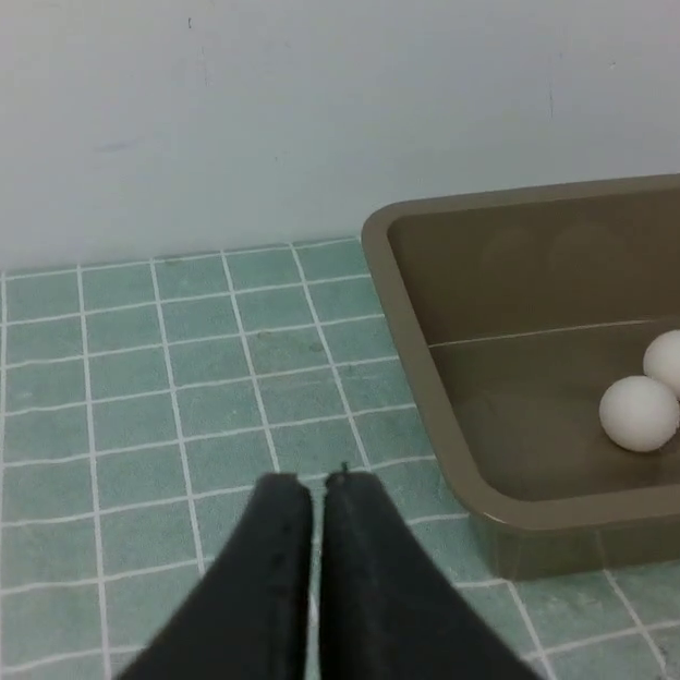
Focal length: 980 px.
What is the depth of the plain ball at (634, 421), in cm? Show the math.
Real size ~ 3.9 cm
Endpoints: (622, 447), (655, 381)
Apparent size = sqrt((655 - 622)**2 + (447 - 381)**2) = 74 px
Distance = focal length * real size / apparent size = 980 * 3.9 / 74 = 51.6 cm
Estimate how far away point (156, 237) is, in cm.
66.1
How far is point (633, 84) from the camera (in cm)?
65.5
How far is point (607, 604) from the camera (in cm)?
46.1
